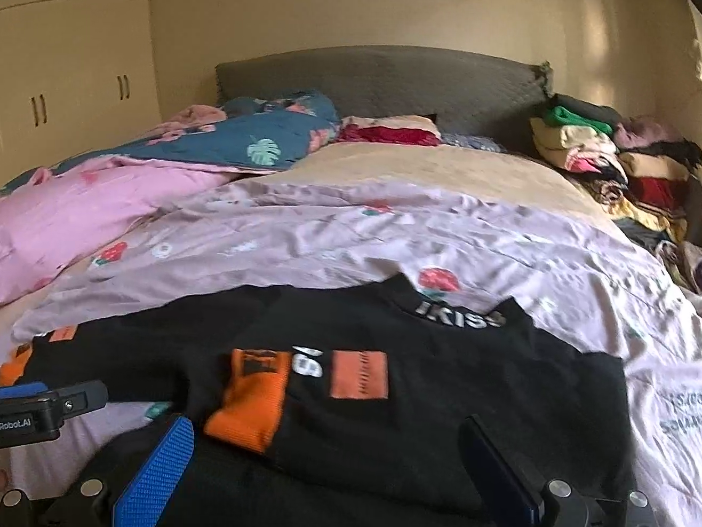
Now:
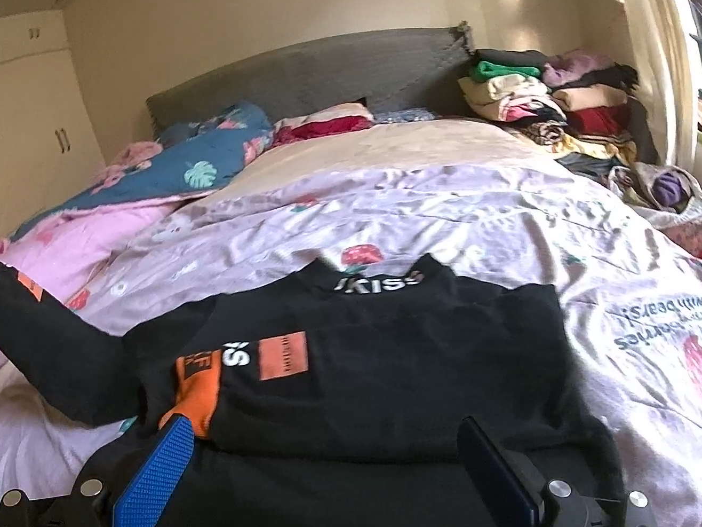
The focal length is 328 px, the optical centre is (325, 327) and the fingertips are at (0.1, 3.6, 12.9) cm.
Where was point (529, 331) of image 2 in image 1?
[597, 401]
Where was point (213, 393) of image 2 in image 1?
[277, 402]
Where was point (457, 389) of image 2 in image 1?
[530, 447]
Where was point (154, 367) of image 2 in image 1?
[200, 351]
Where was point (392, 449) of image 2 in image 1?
[466, 500]
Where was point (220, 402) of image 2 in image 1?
[283, 415]
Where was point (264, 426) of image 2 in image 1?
[331, 452]
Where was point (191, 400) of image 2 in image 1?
[247, 404]
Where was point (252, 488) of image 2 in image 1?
[309, 519]
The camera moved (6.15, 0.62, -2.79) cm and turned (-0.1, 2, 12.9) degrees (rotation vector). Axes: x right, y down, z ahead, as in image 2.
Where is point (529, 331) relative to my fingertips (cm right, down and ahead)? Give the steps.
Same point in image 1: (597, 401)
Lens distortion: too large to triangulate
Depth ~ 23.9 cm
Right of the camera ~ 17.3 cm
Down from the camera ~ 0.3 cm
From the fingertips = (right, down, depth) - fingertips = (17.3, 0.3, 23.9) - (0.1, 3.6, 12.9) = (17.2, -3.3, 11.0) cm
If I closed now, would that point be between the fingertips? no
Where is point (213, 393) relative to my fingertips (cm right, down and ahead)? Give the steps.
Same point in image 1: (277, 402)
Lens distortion: too large to triangulate
Depth ~ 25.7 cm
Right of the camera ~ -9.3 cm
Down from the camera ~ 5.4 cm
From the fingertips = (right, down, depth) - fingertips = (-9.3, 5.4, 25.7) - (0.1, 3.6, 12.9) = (-9.4, 1.8, 12.8) cm
If I closed now, would that point be between the fingertips? no
